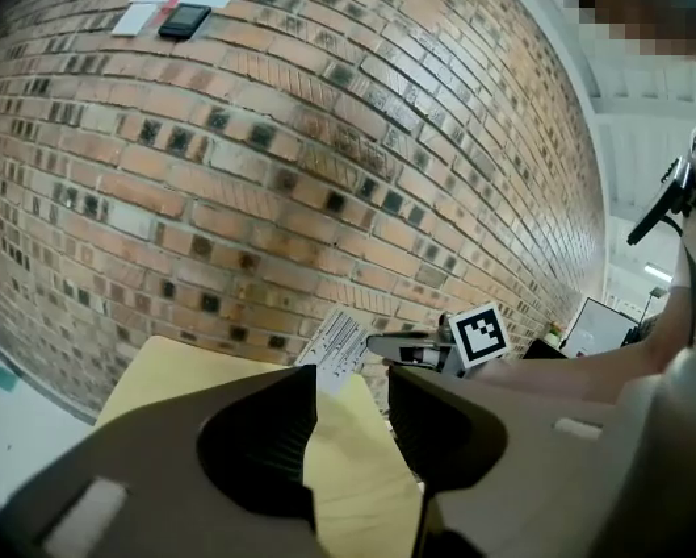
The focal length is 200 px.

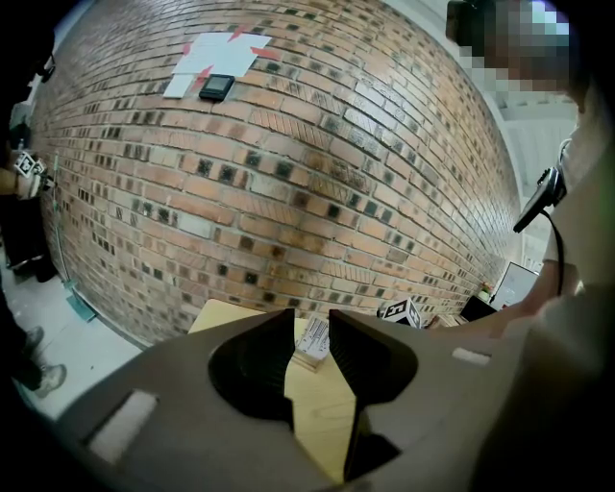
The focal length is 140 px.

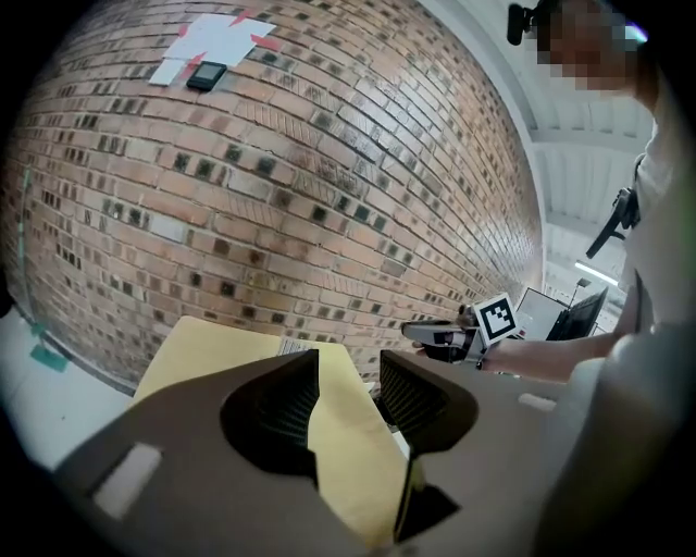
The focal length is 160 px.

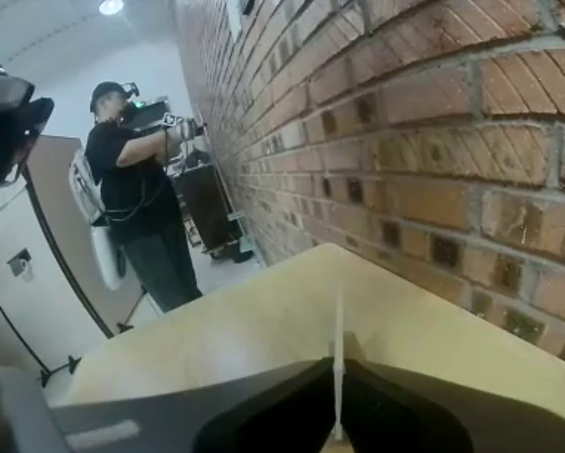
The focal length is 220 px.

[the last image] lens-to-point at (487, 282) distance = 17.0 cm.
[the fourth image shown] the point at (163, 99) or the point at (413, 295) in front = The point at (413, 295).
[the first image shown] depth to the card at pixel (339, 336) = 31.5 cm.
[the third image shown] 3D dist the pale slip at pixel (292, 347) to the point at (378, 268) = 39.0 cm.
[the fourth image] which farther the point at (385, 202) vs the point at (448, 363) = The point at (385, 202).
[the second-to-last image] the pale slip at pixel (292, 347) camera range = 38.6 cm.
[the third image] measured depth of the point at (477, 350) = 21.0 cm.
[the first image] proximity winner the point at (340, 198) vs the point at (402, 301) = The point at (340, 198).
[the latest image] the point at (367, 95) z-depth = 26.1 cm.
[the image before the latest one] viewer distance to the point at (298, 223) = 44.1 cm.
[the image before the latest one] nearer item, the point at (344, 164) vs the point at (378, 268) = The point at (344, 164).
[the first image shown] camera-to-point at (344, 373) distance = 30.8 cm.
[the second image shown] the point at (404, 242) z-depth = 52.3 cm.
